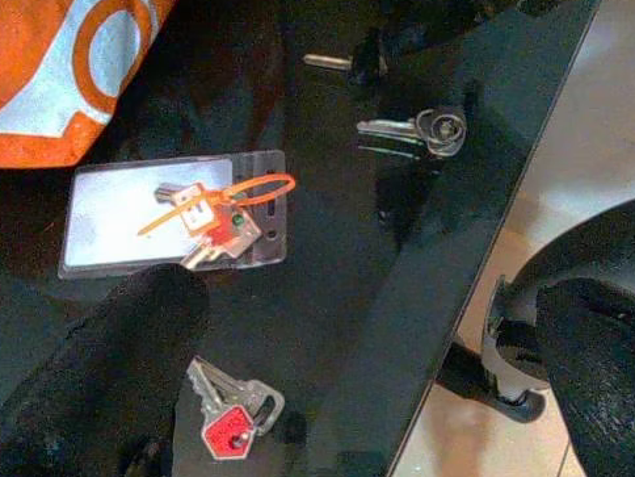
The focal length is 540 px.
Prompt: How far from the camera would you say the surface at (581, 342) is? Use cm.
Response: 8.6

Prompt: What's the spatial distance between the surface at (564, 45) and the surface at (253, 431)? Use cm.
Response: 26.0

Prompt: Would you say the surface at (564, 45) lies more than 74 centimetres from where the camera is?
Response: no

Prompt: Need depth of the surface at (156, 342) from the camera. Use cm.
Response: 7.9

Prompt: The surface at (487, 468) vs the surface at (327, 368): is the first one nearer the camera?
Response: no

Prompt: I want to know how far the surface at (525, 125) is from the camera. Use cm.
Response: 27.9

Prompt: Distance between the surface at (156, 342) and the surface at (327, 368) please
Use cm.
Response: 16.7

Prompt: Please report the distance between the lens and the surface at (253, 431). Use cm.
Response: 22.3

